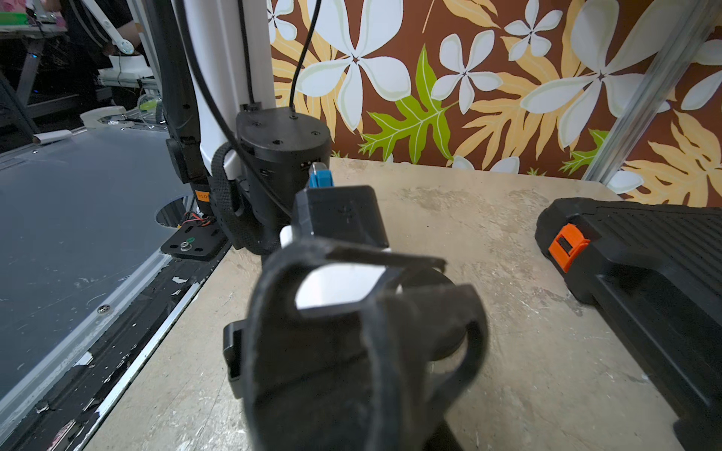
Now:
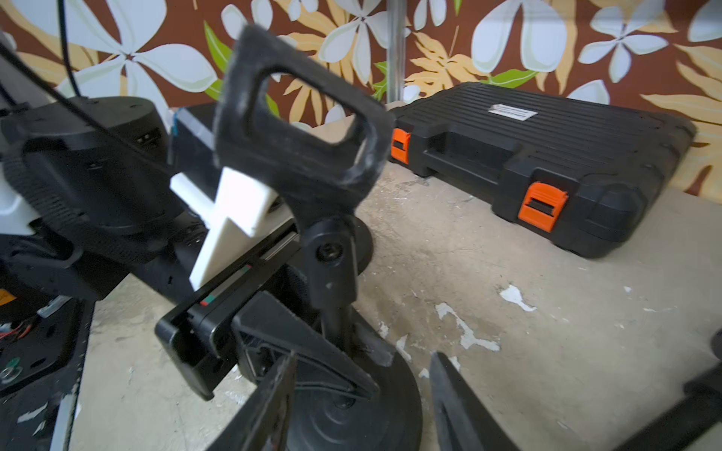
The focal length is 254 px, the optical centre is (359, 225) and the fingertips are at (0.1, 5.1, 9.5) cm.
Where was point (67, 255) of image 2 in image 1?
[235, 209]
